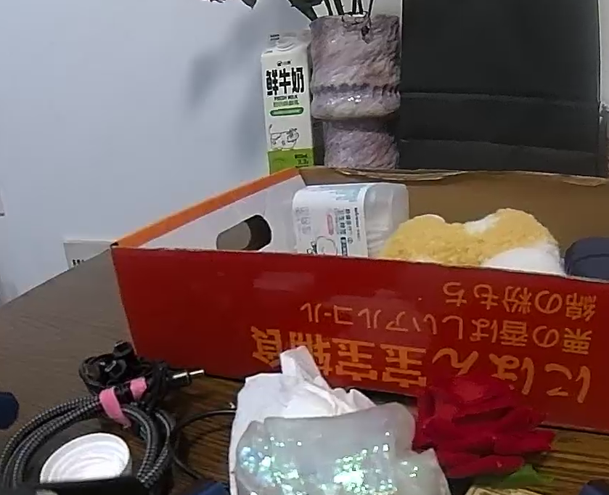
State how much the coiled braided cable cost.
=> The photo doesn't show what the cable cost, so I can't tell.
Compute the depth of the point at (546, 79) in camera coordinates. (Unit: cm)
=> Approximately 58.7 centimeters
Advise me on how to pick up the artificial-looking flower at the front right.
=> Grip it gently to avoid crushing the petals.
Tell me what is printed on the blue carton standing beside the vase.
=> The carton is white and green, not blue; it has Chinese characters and a cow drawing.
